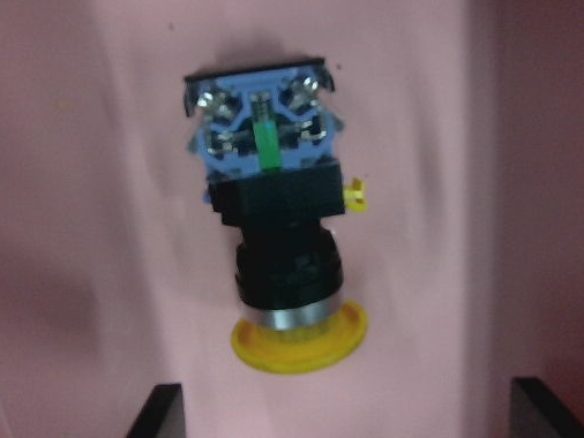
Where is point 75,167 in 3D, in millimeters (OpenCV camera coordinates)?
(-60, -14, 151)

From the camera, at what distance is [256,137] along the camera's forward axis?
0.122 m

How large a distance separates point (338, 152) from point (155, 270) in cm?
6.6

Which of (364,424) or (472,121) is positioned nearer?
(472,121)

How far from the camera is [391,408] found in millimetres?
194

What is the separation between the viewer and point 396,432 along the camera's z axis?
198 mm

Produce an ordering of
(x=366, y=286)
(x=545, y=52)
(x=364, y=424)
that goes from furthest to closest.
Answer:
1. (x=364, y=424)
2. (x=366, y=286)
3. (x=545, y=52)

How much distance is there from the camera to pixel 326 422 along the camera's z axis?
193 mm

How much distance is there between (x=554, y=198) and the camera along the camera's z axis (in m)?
0.169

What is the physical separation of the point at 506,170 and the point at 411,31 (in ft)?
0.173

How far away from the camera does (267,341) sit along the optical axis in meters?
0.146

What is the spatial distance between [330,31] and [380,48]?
0.015m

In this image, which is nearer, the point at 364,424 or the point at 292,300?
the point at 292,300

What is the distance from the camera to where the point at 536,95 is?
15.6cm

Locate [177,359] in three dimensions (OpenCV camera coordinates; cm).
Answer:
(-3.7, 4.6, 17.7)

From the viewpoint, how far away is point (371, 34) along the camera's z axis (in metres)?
0.145

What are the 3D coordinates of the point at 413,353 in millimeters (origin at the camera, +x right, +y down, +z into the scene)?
(42, 46, 186)

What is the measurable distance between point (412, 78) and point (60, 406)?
15.2 centimetres

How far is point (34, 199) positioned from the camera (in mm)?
153

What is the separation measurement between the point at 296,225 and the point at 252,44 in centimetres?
5.1

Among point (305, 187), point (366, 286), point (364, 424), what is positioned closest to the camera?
point (305, 187)

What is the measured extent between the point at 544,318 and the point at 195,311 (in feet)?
0.391

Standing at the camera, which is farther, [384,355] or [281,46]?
[384,355]
